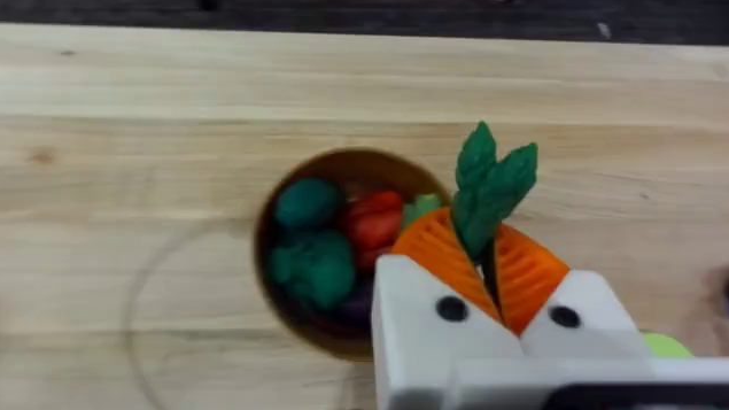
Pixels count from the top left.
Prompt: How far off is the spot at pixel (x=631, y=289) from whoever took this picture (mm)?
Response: 379mm

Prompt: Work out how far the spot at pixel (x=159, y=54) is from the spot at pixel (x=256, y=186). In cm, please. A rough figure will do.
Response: 15cm

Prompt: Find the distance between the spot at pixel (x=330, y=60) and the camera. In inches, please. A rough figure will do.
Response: 16in

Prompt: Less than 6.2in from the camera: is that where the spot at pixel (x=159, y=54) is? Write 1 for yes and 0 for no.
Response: 0

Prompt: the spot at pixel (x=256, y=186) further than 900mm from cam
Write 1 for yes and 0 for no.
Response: 0

